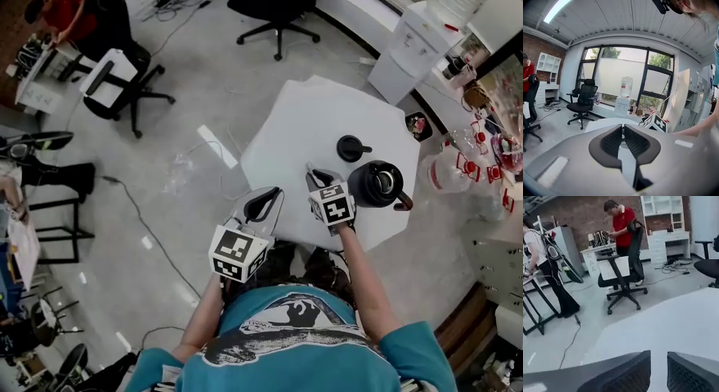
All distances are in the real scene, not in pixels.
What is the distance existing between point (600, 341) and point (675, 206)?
130.55 inches

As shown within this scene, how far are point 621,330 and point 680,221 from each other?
3.269 meters

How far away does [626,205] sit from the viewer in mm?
2766

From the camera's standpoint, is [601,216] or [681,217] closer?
[681,217]

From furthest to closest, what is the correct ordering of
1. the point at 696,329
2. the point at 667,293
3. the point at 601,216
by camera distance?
the point at 601,216 → the point at 667,293 → the point at 696,329

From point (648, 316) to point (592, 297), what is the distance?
2046 millimetres

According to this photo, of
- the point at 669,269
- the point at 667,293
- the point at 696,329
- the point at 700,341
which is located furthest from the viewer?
the point at 669,269

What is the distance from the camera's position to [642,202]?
8.173 feet

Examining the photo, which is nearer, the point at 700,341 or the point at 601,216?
the point at 700,341

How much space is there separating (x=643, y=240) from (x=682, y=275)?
5.293 ft

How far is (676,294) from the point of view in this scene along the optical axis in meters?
1.582

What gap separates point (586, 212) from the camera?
3064 mm

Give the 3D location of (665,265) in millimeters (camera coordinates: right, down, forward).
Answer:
(983, -644, 2551)

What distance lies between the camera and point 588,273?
12.649 feet

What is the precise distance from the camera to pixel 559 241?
304.9 cm

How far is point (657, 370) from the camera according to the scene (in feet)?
0.610

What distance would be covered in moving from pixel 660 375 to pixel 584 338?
54.13 inches

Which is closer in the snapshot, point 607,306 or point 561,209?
point 607,306

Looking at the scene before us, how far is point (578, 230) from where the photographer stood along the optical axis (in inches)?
132.08

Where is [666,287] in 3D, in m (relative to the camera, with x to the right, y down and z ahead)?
(0.707, -0.103, 1.801)

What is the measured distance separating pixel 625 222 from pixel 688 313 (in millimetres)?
1809

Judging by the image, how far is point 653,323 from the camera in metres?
0.290

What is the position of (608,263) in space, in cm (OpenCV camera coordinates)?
(-14.3, -32.4, 131.8)
